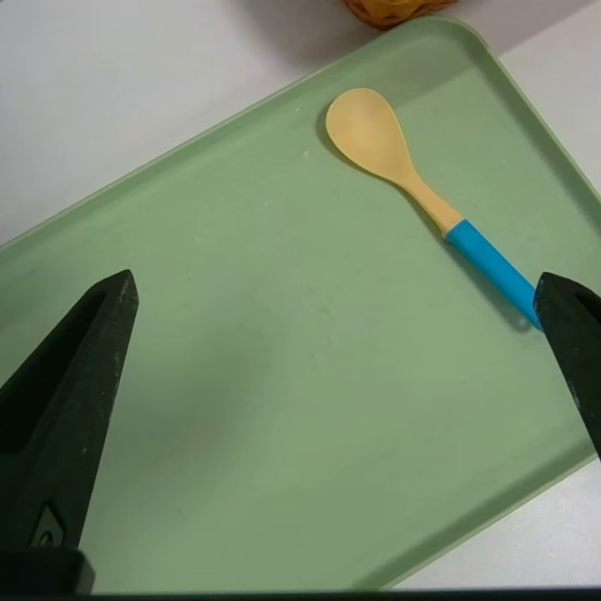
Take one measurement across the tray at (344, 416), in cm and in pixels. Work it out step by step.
Real size ≈ 27.1 cm
Opposite edges: (186, 142), (424, 561)
Size in the image = √((424 - 186)² + (561 - 142)²) = 482 px
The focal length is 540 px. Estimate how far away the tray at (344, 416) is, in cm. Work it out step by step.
Depth = focal length · real size / size in the image = 540 · 27.1 / 482 = 30.4 cm
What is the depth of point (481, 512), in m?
0.28
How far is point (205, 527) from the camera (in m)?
0.29
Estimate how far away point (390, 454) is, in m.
0.29
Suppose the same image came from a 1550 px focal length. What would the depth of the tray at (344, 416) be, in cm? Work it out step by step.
Depth = focal length · real size / size in the image = 1550 · 27.1 / 482 = 87.1 cm
